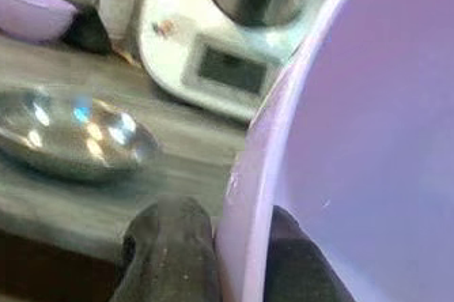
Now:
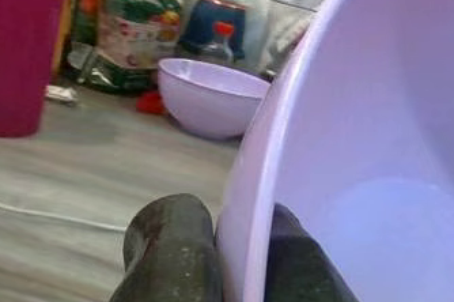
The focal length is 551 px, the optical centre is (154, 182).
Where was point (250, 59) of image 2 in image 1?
out of view
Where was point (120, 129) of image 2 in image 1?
out of view
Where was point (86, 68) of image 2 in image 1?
out of view
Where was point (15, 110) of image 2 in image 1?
out of view
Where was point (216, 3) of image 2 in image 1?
out of view
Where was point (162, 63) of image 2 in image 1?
out of view
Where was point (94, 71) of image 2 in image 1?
out of view
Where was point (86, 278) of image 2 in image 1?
out of view
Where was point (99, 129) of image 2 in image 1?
out of view
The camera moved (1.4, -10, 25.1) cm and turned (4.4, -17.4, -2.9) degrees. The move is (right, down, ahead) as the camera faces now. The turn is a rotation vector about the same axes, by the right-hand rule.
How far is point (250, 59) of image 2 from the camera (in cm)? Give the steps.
Same point in image 1: out of view, so can't triangulate
Depth by eye ≈ 71.1 cm
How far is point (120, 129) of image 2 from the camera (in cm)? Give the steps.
Same point in image 1: out of view, so can't triangulate
Depth by eye ≈ 56.0 cm
